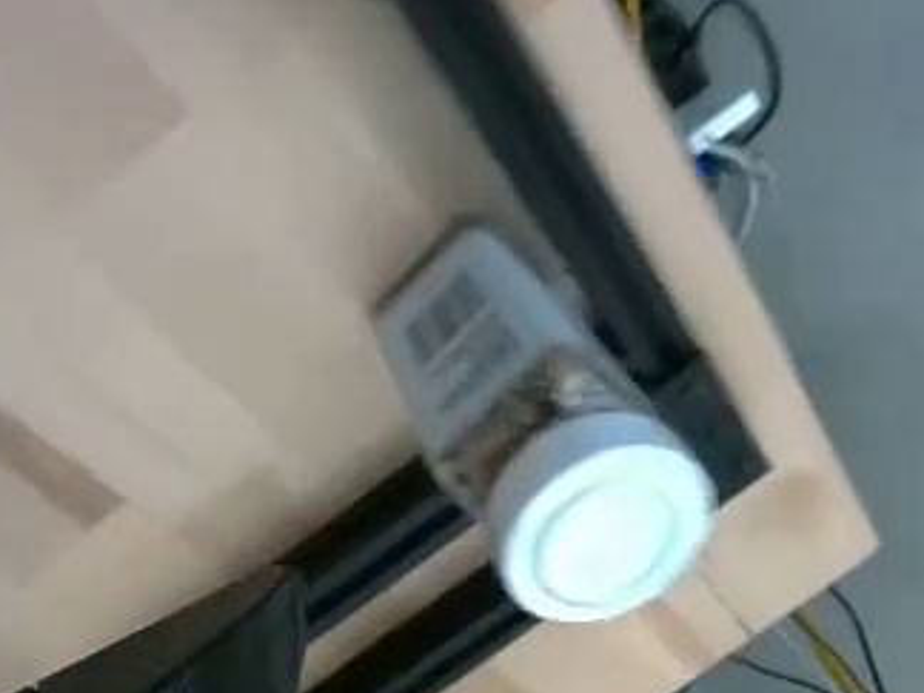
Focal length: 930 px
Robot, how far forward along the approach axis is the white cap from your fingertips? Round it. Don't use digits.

Seven centimetres.

